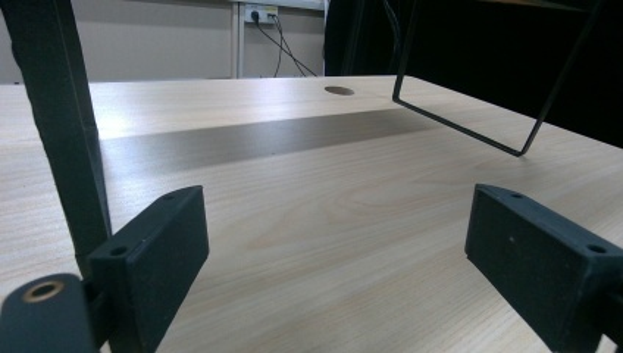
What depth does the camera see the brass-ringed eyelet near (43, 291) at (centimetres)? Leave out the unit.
5.7
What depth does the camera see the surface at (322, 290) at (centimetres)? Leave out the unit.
19.7
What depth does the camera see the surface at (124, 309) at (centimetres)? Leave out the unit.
6.1
